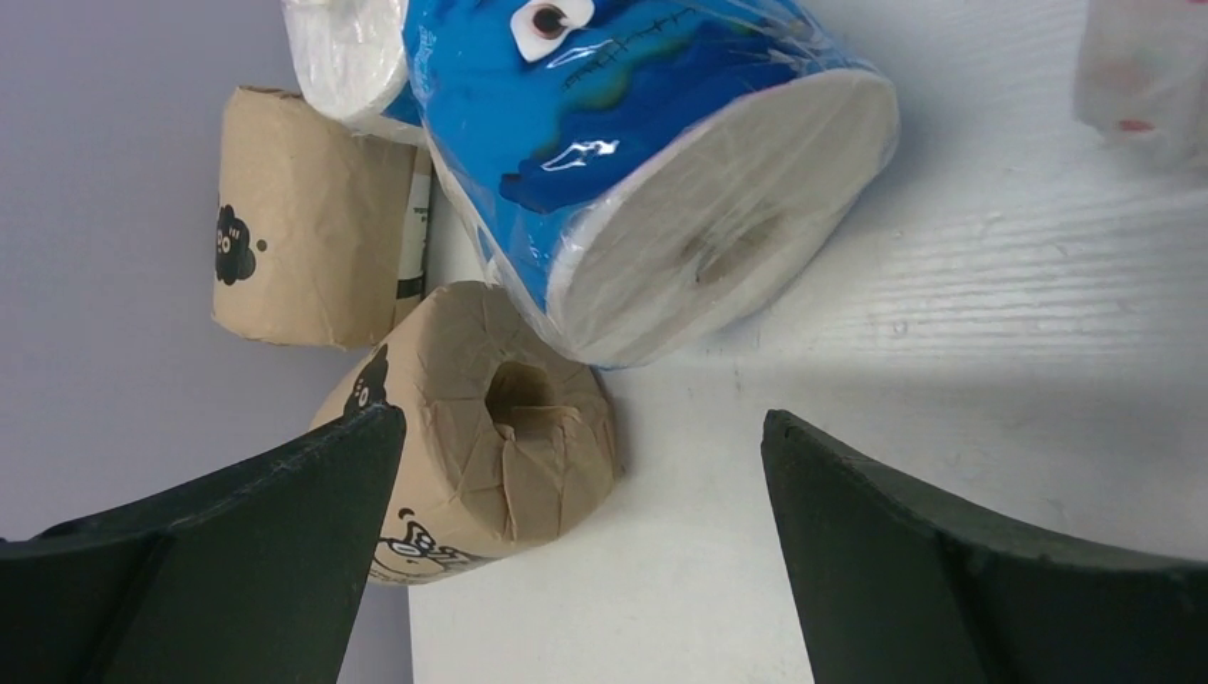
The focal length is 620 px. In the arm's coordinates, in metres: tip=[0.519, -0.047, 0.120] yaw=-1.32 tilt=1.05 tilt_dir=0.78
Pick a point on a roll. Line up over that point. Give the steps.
Roll: at (509, 463)
Spot straight below the gripper: (778, 388)
Error right in the image ~ -0.074 m
Error up in the image ~ -0.028 m
Image right, in the arm's axes = (cos(yaw), sin(yaw)) = (cos(-1.32), sin(-1.32)) = (0.248, -0.969)
Image up, in the arm's axes = (-sin(yaw), cos(yaw)) = (0.969, 0.248)
Move = error right * image right + error up * image up = -0.074 * (0.248, -0.969) + (-0.028) * (0.969, 0.248) = (-0.045, 0.065) m
New position = tip + move = (0.519, -0.047) + (-0.045, 0.065) = (0.474, 0.018) m
Length of the move = sqrt((-0.045)**2 + 0.065**2) = 0.079 m
Lined up already (within 0.02 m)? 0.079 >= 0.02, so no
